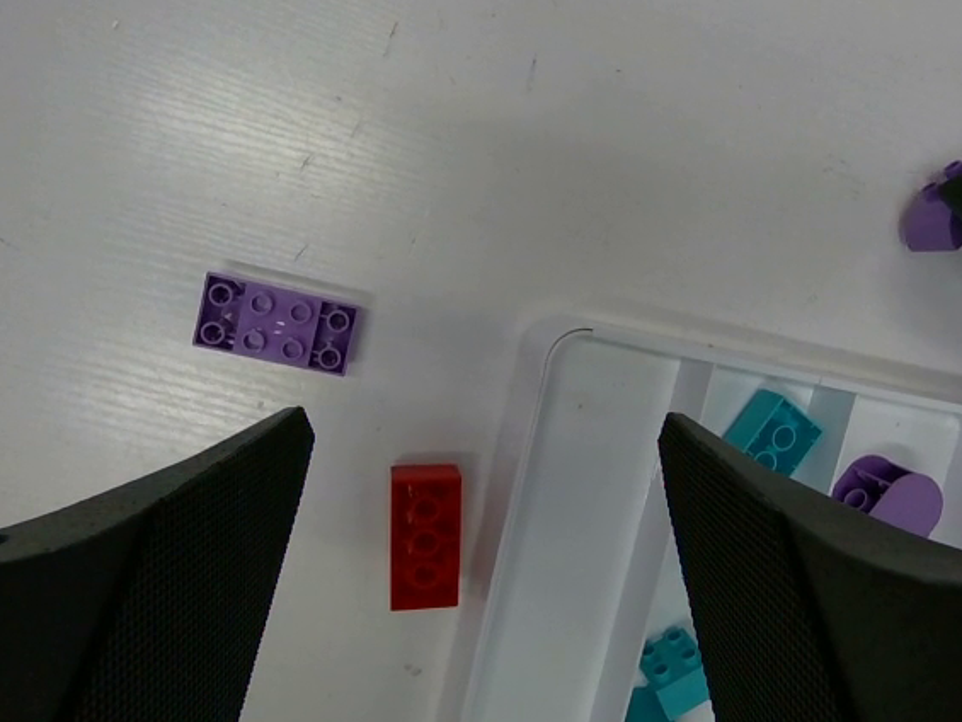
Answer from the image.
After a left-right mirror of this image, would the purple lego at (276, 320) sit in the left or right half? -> Right.
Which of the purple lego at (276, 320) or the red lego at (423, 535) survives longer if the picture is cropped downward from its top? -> The red lego.
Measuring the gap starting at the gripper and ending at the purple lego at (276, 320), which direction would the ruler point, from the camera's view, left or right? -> Left.
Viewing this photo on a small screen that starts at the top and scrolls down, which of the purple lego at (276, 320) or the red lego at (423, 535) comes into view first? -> The purple lego.
